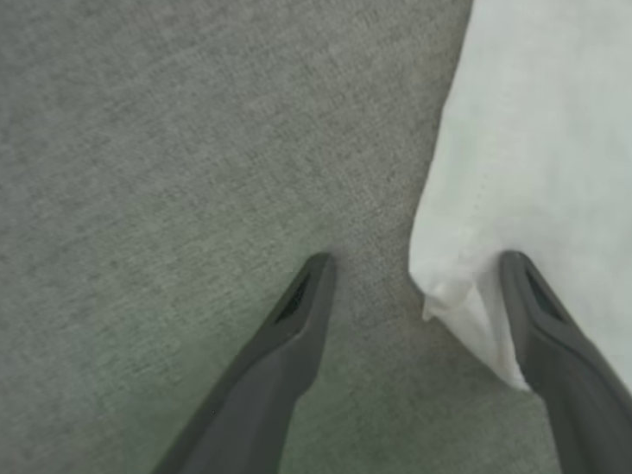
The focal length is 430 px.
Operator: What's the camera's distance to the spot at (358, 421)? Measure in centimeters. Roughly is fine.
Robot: 10 cm
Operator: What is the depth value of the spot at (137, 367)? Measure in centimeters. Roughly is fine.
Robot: 11 cm
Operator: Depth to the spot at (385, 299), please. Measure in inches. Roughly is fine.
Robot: 4 in
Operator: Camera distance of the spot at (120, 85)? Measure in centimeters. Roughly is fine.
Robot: 10 cm
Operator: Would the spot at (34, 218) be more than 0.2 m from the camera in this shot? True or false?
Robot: false
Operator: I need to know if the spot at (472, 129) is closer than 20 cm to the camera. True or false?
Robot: true
